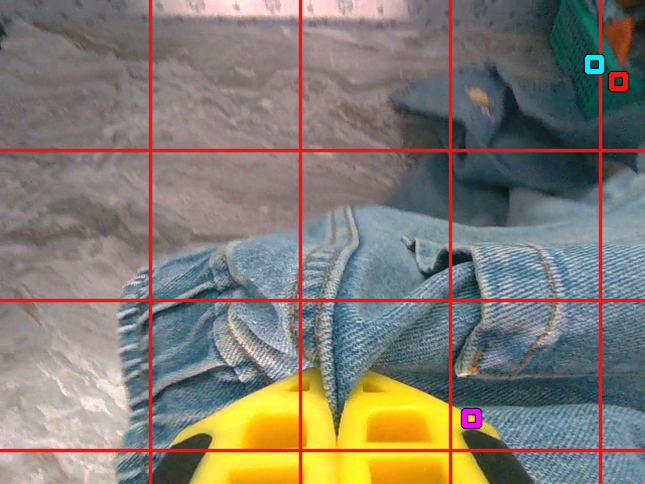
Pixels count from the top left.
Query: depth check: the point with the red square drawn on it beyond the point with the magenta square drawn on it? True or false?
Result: True.
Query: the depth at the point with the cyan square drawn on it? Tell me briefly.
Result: Close to 53.8 centimeters.
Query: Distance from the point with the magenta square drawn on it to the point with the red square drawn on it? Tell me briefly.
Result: Approximately 59.7 centimeters.
